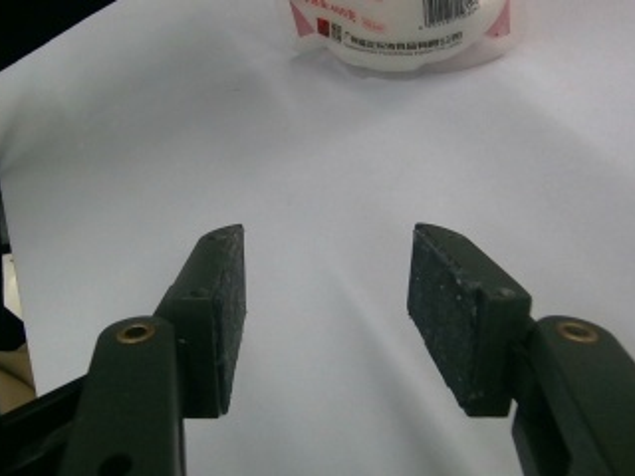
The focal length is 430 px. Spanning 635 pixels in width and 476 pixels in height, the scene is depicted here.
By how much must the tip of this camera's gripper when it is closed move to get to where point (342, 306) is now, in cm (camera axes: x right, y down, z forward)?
(0.7, 2.1, 6.0)

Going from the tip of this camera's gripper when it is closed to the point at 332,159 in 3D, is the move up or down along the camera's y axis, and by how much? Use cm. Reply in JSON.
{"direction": "up", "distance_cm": 4.4}

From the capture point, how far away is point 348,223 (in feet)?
0.63

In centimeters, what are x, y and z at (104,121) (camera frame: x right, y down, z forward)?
(-13.9, -7.6, 27.3)

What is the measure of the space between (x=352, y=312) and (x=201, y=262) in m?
0.10

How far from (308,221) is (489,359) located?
129mm

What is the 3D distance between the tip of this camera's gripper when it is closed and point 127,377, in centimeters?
6.3

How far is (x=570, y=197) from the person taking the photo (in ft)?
0.56

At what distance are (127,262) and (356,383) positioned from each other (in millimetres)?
129

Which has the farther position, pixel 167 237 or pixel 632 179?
pixel 167 237

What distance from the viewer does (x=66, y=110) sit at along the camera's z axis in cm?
29.2

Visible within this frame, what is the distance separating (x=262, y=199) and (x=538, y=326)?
15.5 centimetres

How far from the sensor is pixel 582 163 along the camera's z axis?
17.8 cm

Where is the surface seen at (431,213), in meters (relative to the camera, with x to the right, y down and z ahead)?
(0.047, -0.010, 0.183)

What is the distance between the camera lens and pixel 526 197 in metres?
0.18

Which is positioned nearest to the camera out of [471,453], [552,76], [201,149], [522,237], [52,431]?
[52,431]

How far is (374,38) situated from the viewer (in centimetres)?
20.0

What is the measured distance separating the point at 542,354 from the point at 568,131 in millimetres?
153

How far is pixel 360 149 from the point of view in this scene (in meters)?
0.21

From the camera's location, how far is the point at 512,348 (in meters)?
0.07

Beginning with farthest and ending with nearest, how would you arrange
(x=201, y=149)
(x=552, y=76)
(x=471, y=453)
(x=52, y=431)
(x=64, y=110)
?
(x=64, y=110), (x=201, y=149), (x=552, y=76), (x=471, y=453), (x=52, y=431)

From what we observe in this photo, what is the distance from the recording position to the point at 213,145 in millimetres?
236

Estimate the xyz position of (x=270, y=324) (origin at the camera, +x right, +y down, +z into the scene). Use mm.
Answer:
(-19, 35, 177)

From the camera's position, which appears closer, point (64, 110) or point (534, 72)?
point (534, 72)

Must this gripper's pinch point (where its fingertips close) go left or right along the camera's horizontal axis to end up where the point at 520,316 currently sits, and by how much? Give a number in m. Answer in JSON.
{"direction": "right", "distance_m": 0.031}

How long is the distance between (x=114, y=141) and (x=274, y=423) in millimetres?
199

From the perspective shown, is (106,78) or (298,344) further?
(106,78)
